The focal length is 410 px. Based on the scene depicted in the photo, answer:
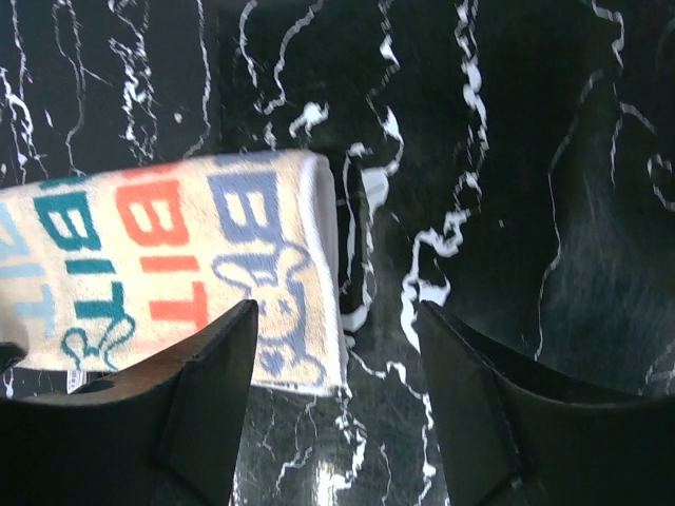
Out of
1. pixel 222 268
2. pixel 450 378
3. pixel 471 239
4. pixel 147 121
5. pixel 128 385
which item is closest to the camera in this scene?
pixel 128 385

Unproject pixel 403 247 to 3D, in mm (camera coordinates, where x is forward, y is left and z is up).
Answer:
(206, -31, 5)

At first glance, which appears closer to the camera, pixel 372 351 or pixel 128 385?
pixel 128 385

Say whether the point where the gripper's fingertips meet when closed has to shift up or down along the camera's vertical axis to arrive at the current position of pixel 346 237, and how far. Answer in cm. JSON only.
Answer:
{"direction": "up", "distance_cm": 3.0}

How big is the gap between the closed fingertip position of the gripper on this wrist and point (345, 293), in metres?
0.072

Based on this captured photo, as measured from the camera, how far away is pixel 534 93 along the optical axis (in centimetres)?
17.5

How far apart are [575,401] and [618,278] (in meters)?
0.144

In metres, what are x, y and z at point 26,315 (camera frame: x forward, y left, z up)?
(0.277, 0.213, -0.039)

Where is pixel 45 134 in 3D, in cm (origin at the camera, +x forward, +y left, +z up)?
(26.9, 19.5, 8.1)

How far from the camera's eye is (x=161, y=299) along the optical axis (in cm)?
23.7

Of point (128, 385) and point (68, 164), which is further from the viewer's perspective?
point (68, 164)

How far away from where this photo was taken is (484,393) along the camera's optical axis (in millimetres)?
81

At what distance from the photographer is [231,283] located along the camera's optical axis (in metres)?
0.219

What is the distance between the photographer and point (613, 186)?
17.2 cm

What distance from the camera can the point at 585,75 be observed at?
16.7cm

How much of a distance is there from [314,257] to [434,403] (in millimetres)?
93

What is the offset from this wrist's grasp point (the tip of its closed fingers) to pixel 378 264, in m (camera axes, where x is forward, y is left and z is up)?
(0.062, -0.020, 0.016)

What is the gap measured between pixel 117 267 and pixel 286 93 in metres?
0.140

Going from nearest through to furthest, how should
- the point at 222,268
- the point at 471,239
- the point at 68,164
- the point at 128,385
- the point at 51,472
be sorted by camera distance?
the point at 51,472, the point at 128,385, the point at 471,239, the point at 222,268, the point at 68,164

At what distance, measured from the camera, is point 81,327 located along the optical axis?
0.259 metres

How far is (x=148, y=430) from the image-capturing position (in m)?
0.065

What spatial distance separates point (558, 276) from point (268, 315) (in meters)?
0.140

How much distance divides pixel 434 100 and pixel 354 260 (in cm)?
8.6

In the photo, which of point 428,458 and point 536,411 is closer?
point 536,411

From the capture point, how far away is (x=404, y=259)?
0.207 m

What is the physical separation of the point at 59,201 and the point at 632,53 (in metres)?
0.290

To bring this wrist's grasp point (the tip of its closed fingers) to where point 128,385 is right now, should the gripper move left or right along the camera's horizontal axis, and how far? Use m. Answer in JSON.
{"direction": "left", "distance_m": 0.037}
